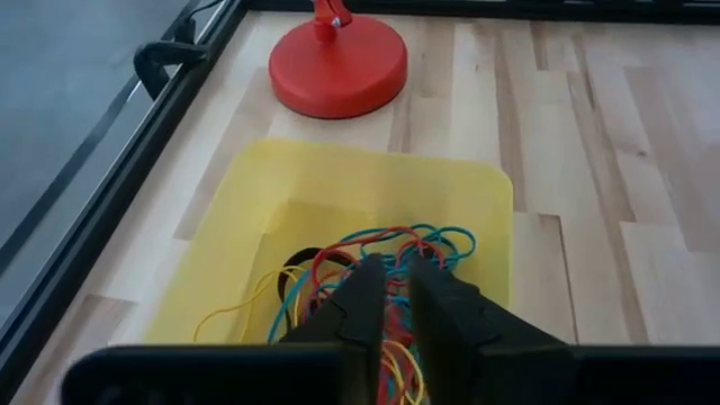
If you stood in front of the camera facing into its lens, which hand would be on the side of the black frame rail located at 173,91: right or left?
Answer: right
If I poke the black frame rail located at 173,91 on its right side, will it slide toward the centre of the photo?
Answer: no
